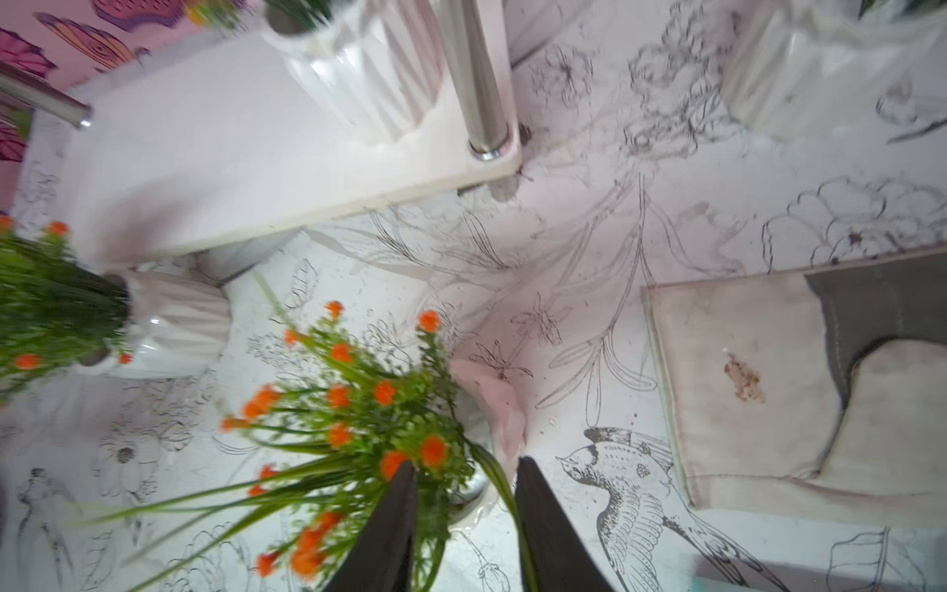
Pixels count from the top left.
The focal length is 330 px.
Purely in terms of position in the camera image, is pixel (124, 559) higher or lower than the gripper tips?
In the camera image, pixel (124, 559) appears lower than the gripper tips.

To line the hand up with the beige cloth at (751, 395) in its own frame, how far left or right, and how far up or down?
You'd move 6.9 inches right and 2.3 inches down.

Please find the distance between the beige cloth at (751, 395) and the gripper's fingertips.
About 8.2 inches straight-line.

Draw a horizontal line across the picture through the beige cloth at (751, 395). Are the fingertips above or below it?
The fingertips appear below the beige cloth at (751, 395) in the picture.

